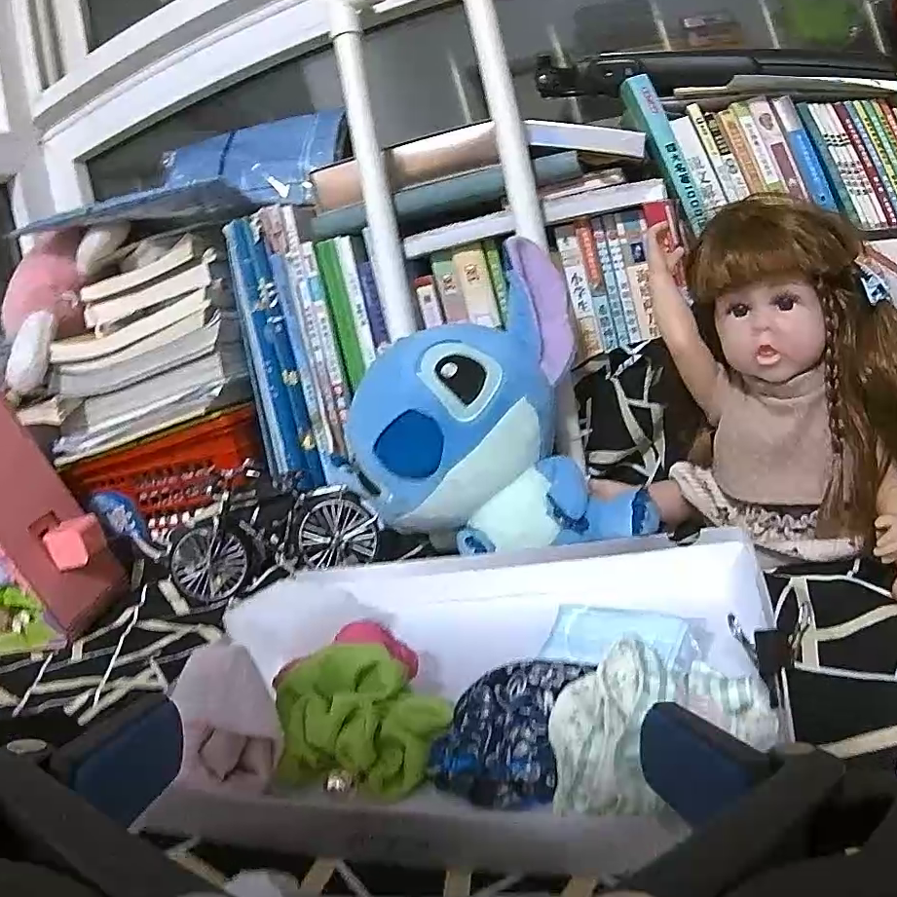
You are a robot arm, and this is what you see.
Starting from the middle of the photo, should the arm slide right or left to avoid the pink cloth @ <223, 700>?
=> Right
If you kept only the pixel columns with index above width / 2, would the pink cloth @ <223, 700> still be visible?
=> No
